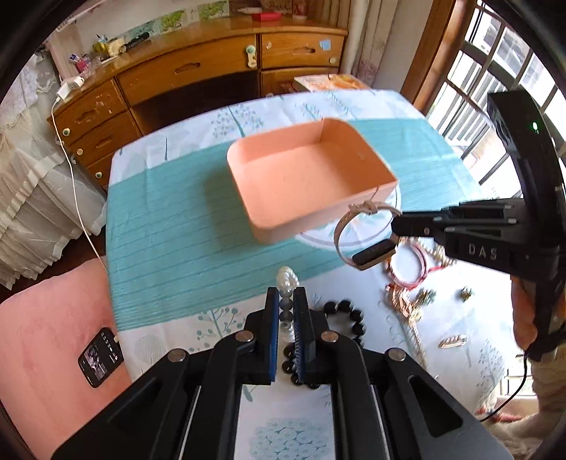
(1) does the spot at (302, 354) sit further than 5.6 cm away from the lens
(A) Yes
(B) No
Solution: (A) Yes
